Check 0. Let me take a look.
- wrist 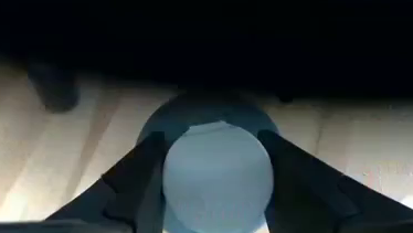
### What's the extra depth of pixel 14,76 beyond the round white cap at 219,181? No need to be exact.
Pixel 14,76 is 222 millimetres farther back.

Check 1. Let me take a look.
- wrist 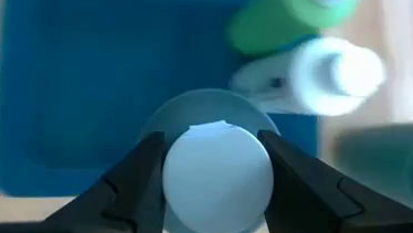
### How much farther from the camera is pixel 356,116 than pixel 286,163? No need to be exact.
Looks like 300 millimetres.

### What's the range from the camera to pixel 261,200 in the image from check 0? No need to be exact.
It's roughly 87 millimetres from the lens.

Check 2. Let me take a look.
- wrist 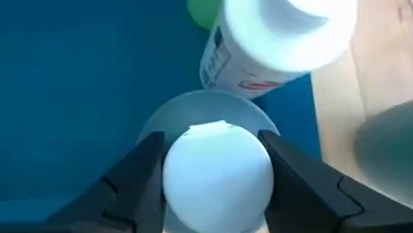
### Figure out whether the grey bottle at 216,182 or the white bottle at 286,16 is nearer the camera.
The grey bottle is the nearer one.

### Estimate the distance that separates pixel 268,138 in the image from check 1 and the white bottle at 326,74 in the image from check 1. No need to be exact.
That's roughly 127 millimetres.

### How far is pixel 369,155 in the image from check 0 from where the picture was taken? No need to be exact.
That's 365 millimetres.

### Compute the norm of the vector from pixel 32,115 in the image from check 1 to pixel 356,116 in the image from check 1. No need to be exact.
approx 320 millimetres

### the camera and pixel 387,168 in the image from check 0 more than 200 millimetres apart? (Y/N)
Y

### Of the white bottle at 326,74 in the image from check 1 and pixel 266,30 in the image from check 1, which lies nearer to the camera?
That's the white bottle at 326,74 in the image from check 1.

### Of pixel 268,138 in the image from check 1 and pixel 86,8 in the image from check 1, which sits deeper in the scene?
Pixel 86,8 in the image from check 1, it's more distant.

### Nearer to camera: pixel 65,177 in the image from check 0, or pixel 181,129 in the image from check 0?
Pixel 181,129 in the image from check 0.

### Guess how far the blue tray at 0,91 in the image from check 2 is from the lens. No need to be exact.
Estimated at 253 millimetres.

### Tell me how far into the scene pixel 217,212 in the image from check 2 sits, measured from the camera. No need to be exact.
About 88 millimetres from the camera.

